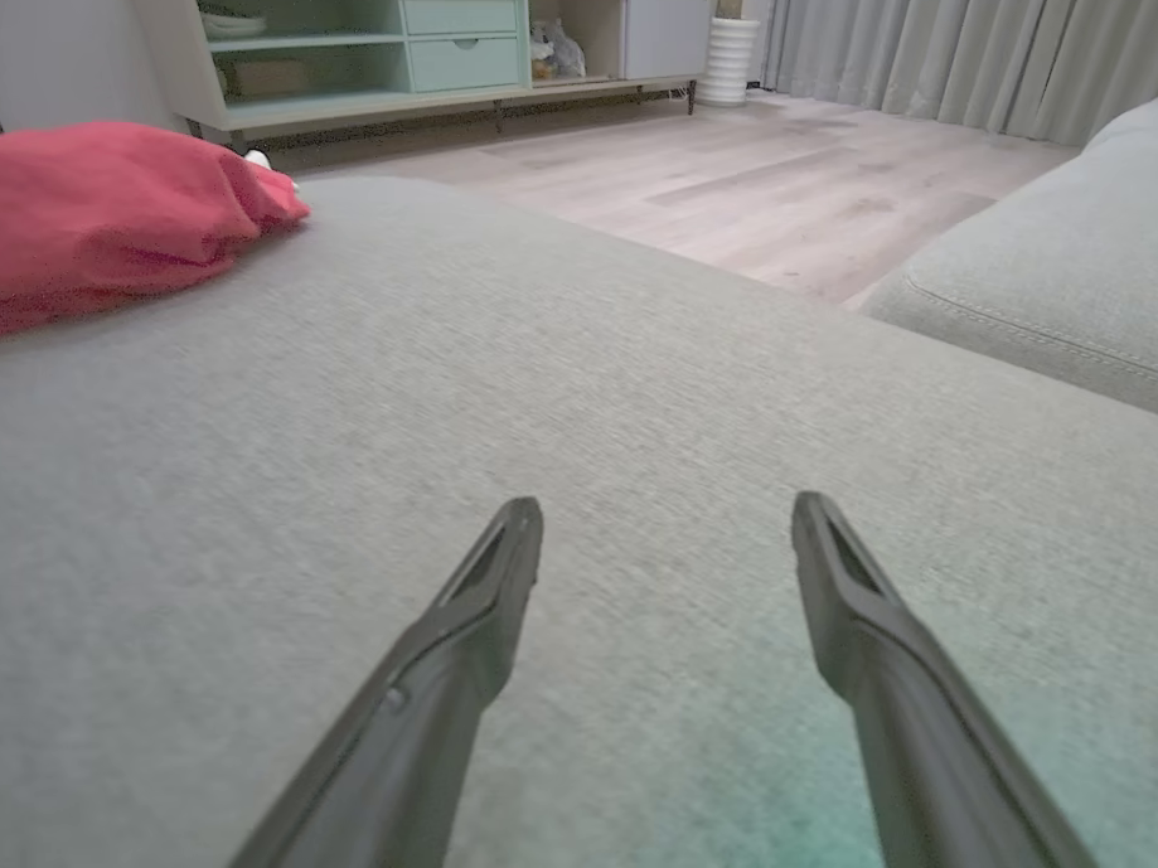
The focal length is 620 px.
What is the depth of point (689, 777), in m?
0.110
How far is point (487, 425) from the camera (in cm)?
19.1
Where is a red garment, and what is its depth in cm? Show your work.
Position in the image: (27, 227)
Endpoints: (40, 131), (86, 311)
Size in the image = sqrt((86 - 40)^2 + (311 - 131)^2) = 186 px
Physical size ≈ 6.9 cm
Distance from the camera = focal length * physical size / size in the image = 620 * 6.9 / 186 = 23.0 cm
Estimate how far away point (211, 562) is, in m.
0.146
